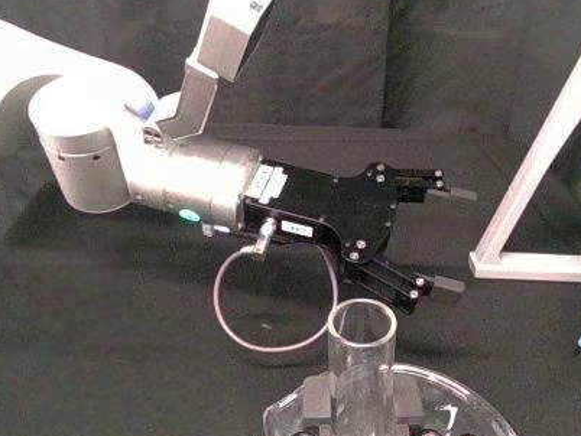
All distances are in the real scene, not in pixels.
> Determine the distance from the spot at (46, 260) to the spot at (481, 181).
Around 480mm, point to point.
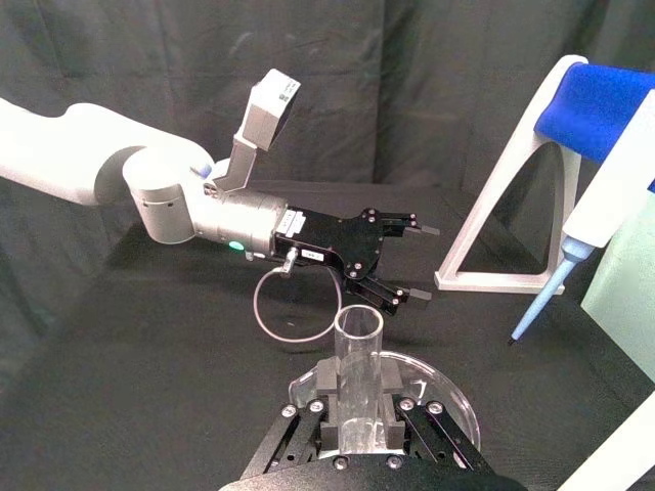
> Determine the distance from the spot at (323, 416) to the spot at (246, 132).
Around 212mm, point to point.
